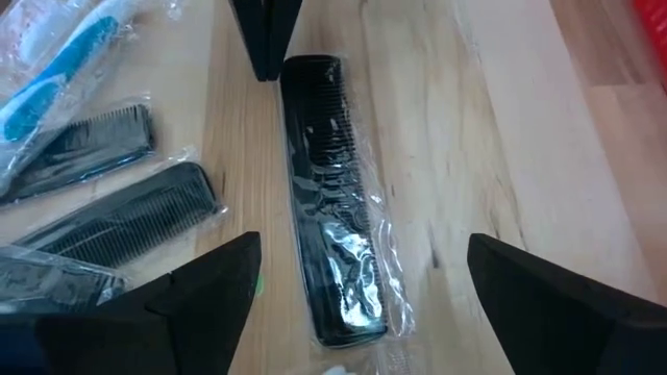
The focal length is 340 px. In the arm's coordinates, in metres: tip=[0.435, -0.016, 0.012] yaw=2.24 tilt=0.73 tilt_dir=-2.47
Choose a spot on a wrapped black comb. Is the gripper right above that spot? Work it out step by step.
Wrapped black comb: at (334, 198)
Spot straight below the gripper: (361, 258)
Error right in the image ≈ -0.011 m
Error up in the image ≈ 0.024 m
Image right, in the arm's axes = (cos(yaw), sin(yaw)) = (cos(2.24), sin(2.24)) = (-0.620, 0.784)
Image up, in the arm's axes = (-sin(yaw), cos(yaw)) = (-0.784, -0.620)
Move = error right × image right + error up × image up = -0.011 × (-0.620, 0.784) + 0.024 × (-0.784, -0.620) = (-0.012, -0.024) m
Target = tip + move = (0.435, -0.016) + (-0.012, -0.024) = (0.423, -0.040) m
Distance to move = √((-0.012)² + (-0.024)²) = 0.027 m
Lined up (within 0.02 m)? 0.027 ≥ 0.02, so no
